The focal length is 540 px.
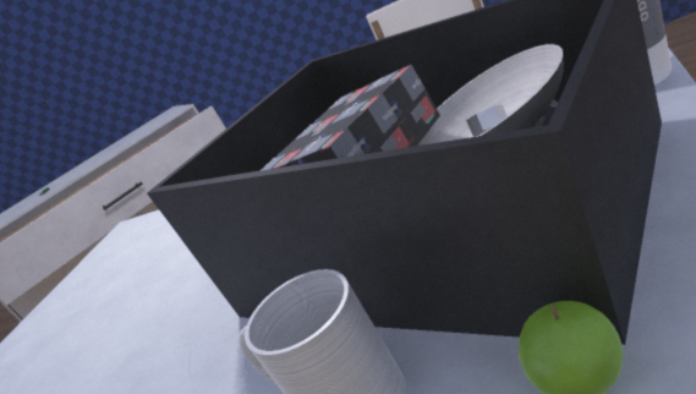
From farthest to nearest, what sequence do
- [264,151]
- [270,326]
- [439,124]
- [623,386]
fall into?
1. [264,151]
2. [439,124]
3. [270,326]
4. [623,386]

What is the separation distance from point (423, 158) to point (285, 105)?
36.8cm

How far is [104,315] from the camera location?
775 mm

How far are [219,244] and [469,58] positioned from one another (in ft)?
1.103

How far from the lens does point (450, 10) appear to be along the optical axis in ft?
6.642

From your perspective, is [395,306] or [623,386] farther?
[395,306]

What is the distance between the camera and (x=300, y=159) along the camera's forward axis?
1.516 feet

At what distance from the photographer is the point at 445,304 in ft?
1.384

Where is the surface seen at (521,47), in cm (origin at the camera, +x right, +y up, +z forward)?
(18.5, 16.0, 56.7)

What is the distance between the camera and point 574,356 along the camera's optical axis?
12.13 inches

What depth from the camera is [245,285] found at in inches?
22.03

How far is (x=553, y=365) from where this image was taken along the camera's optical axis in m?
0.313

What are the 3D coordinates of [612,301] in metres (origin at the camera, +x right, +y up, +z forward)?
(0.170, -0.067, 0.338)

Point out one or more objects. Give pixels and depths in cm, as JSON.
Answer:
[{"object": "mug", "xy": [330, 362], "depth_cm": 35.8}, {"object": "nut", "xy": [486, 119], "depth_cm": 48.9}, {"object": "bowl", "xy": [504, 91], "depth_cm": 55.4}]

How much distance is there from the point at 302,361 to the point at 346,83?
44.4 cm

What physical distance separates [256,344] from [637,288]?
28.1 cm

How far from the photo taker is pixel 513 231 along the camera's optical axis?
0.343 metres

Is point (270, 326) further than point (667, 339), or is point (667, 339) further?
point (270, 326)
